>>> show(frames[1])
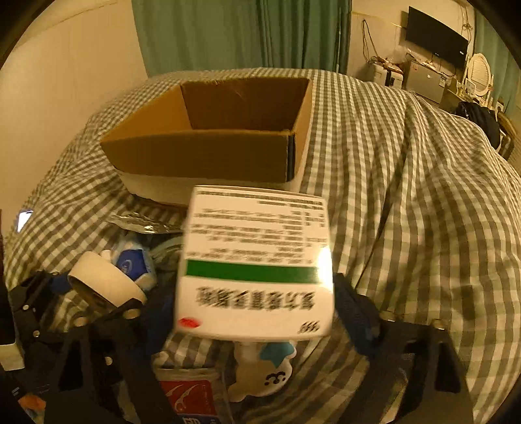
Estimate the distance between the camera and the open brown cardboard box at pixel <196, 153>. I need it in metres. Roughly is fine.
about 0.15m
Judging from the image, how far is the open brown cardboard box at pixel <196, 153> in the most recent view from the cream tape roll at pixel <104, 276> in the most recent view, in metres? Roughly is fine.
about 0.13m
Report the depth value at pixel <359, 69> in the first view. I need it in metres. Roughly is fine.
about 1.48m
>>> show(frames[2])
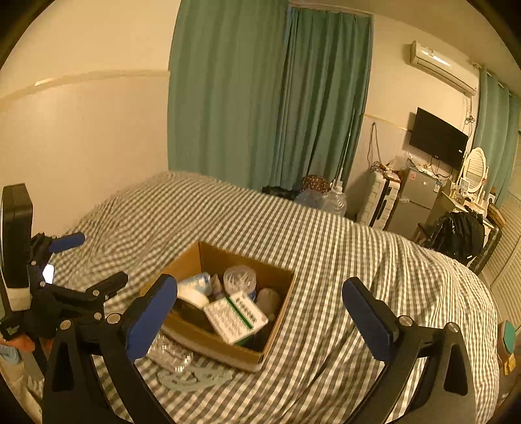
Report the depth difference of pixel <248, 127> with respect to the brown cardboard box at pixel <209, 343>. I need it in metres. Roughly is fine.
about 1.33m
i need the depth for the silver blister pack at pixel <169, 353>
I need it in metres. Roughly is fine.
about 0.28m
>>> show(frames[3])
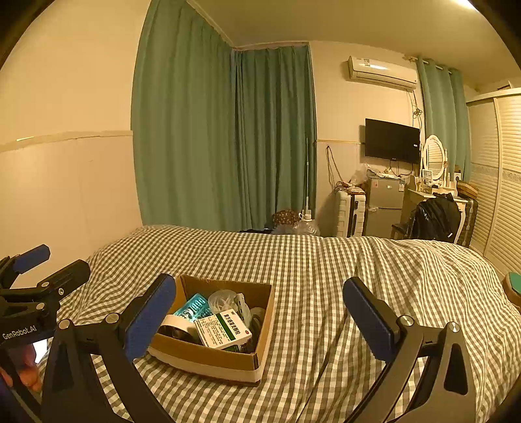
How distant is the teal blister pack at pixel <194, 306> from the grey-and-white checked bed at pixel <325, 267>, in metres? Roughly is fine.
about 0.38m
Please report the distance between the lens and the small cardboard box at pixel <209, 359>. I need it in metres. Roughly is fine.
about 0.24m
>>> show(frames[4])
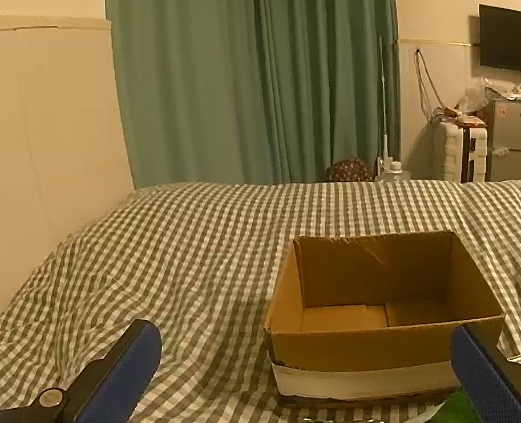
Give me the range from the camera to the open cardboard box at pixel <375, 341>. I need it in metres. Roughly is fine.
about 0.29m
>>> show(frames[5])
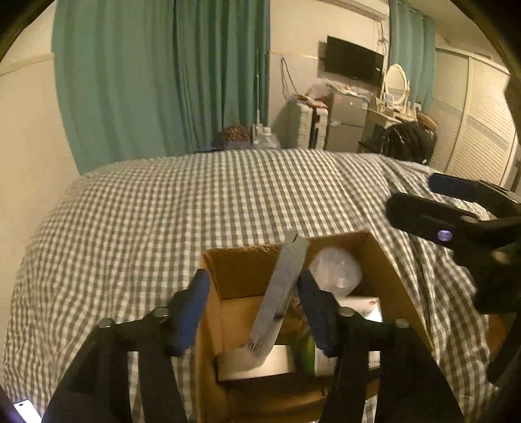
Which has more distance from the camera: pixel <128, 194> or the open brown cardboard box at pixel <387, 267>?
pixel <128, 194>
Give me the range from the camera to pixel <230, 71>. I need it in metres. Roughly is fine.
about 1.71m
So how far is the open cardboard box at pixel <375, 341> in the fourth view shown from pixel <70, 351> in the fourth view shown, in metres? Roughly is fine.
about 0.42m
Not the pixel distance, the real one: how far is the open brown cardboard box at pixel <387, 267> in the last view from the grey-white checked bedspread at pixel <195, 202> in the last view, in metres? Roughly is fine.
about 0.39m
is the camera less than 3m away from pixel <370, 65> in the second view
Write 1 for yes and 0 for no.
1
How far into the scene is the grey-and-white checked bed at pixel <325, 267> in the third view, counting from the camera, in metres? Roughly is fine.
about 0.57m
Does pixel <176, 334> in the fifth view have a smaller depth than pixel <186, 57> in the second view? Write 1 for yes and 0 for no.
1
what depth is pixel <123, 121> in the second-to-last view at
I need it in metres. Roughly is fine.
about 0.94m
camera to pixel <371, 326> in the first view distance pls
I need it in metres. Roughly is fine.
about 0.06m
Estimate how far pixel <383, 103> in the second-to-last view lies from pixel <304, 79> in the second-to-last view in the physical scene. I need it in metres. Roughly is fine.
about 0.60m
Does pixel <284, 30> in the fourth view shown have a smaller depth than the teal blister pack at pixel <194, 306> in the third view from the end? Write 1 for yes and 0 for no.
0
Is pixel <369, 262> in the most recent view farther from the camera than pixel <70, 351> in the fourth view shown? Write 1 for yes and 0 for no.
0
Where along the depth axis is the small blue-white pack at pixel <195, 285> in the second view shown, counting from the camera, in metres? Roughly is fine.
about 0.34m
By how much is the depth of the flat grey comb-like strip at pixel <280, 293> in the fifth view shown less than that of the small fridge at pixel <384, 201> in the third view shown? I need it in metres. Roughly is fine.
1.62m
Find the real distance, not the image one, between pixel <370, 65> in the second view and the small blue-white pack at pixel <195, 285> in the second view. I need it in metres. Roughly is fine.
about 2.50m
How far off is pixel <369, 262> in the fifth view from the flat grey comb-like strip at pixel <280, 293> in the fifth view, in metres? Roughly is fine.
about 0.17m
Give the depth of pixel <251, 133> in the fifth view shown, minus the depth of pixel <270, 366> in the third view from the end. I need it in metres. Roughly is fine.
1.77m
